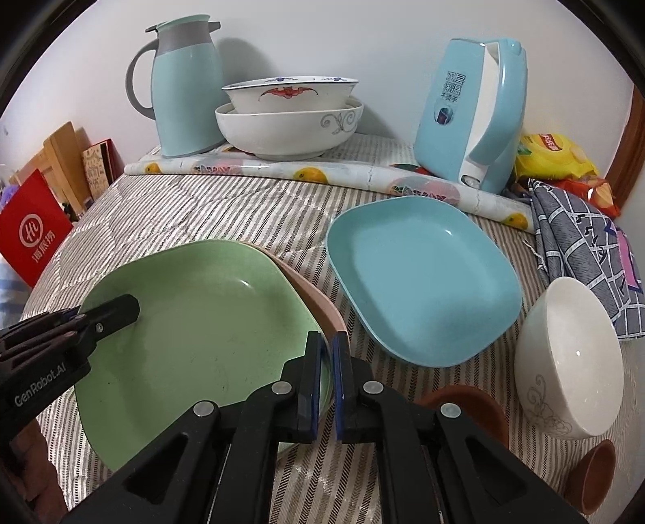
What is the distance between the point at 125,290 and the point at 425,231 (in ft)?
0.80

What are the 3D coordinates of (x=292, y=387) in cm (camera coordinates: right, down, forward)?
(-1.0, 3.9, 7.2)

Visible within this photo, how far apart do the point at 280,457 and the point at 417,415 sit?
9.2cm

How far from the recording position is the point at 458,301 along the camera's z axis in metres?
0.17

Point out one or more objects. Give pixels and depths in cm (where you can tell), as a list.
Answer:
- white bowl [570, 359]
- pink plate [317, 299]: 13.4 cm
- brown bowl [463, 400]: 10.5 cm
- blue plate [419, 278]: 18.0 cm

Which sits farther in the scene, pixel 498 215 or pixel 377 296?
pixel 498 215

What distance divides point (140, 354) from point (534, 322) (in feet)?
0.83

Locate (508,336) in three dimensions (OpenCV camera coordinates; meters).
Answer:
(0.149, 0.058, 0.152)

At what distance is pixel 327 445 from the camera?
11.2cm

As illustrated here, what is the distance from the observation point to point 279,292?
0.485ft

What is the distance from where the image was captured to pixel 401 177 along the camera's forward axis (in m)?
0.24

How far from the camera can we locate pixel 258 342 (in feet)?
0.46

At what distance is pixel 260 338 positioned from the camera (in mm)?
141

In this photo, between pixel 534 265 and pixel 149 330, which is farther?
pixel 534 265

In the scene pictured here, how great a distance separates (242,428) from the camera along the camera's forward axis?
52 mm

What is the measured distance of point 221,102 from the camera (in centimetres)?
30.9

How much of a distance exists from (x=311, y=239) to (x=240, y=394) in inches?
5.34

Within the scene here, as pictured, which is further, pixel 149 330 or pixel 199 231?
pixel 199 231
